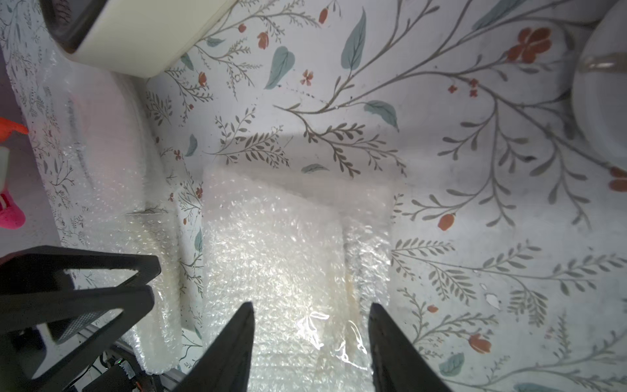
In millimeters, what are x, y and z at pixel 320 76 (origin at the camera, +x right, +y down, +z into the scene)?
(7, -79, 160)

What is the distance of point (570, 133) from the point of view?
0.11 metres

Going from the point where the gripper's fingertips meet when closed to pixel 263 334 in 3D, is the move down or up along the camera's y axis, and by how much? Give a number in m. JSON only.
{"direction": "down", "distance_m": 0.070}

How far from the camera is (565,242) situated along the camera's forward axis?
117 millimetres

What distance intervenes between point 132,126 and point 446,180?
0.30 metres

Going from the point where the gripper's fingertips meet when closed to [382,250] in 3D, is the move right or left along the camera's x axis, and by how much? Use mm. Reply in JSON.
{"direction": "right", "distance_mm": 53}

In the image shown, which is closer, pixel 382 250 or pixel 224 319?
pixel 382 250

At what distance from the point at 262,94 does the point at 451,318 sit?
0.21m

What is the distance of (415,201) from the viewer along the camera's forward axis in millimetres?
147

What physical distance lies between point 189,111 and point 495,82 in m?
0.26

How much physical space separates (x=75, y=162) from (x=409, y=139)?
448 millimetres

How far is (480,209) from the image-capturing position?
0.432ft

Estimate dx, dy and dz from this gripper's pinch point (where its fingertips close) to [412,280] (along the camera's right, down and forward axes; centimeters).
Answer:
(7.3, 0.9, 6.3)

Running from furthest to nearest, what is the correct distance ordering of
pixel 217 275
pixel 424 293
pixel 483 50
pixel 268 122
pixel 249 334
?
pixel 217 275
pixel 268 122
pixel 424 293
pixel 483 50
pixel 249 334

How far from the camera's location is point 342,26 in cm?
14.7

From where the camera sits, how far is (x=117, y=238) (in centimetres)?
26.6

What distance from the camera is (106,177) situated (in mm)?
264

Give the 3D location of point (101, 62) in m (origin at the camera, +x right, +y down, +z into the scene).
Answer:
(-0.180, -0.103, 0.187)

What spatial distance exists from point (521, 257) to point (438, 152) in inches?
2.88

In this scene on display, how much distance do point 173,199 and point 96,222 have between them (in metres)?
0.10

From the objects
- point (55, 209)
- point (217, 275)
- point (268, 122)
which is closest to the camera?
point (268, 122)

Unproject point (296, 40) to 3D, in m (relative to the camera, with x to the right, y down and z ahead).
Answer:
(-0.011, -0.105, 0.163)

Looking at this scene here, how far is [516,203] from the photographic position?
0.12m

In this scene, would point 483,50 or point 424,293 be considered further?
point 424,293

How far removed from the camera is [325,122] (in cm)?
16.5

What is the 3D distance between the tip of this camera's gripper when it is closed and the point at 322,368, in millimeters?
124

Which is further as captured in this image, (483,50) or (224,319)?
(224,319)
